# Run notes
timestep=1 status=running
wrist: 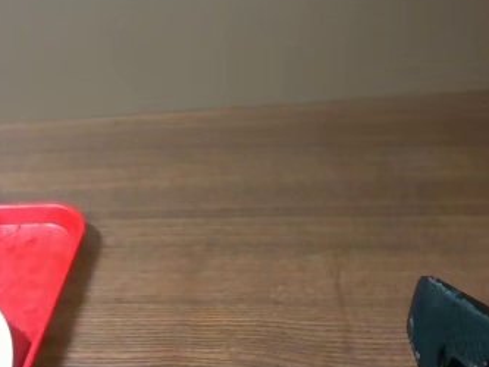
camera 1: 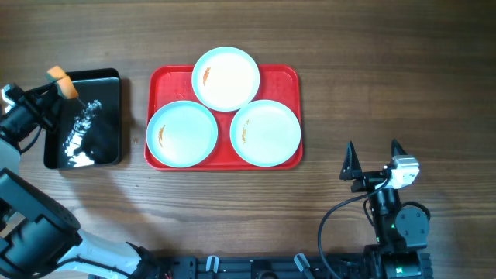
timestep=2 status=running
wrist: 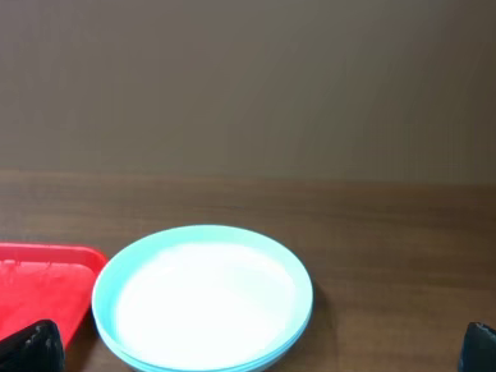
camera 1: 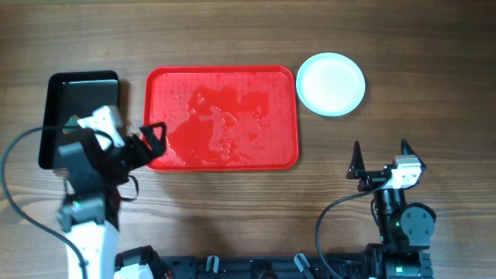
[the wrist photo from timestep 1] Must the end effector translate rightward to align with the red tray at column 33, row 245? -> No
